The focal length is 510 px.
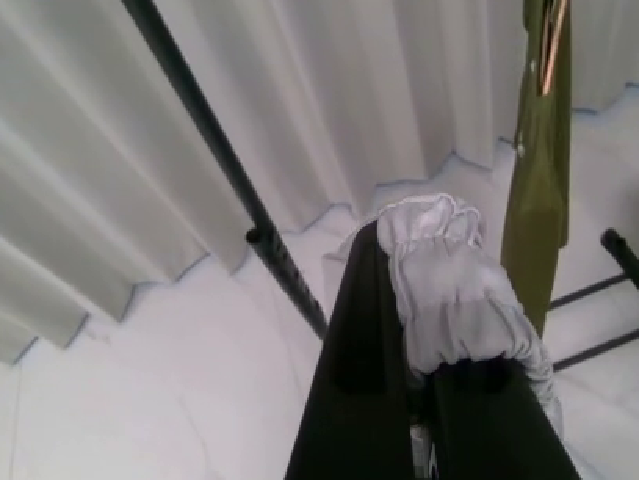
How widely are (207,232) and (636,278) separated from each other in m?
1.10

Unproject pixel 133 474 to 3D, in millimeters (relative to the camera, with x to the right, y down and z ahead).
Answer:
(-460, 585, 1277)

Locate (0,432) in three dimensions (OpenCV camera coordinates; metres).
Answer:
(-0.885, 0.536, 1.449)

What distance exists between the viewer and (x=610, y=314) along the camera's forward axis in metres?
1.16

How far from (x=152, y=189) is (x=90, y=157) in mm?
159

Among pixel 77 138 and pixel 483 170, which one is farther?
pixel 483 170

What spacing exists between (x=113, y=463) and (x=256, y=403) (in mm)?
394

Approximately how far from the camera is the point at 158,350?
4.777 ft

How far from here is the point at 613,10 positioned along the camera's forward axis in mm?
1233

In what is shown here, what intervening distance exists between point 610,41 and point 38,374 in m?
1.86

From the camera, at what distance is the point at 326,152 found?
1336 mm

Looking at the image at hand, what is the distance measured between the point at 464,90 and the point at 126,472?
1300 millimetres

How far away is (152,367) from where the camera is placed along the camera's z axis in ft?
4.70

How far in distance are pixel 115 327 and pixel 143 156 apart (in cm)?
62.0

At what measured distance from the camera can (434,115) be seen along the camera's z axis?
1356mm

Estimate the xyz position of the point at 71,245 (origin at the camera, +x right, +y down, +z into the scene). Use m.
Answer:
(-0.646, 0.015, 1.363)

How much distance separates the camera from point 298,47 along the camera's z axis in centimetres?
109.1

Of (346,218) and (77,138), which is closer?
(77,138)

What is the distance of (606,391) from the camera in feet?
3.53

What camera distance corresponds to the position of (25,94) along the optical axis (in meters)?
1.03
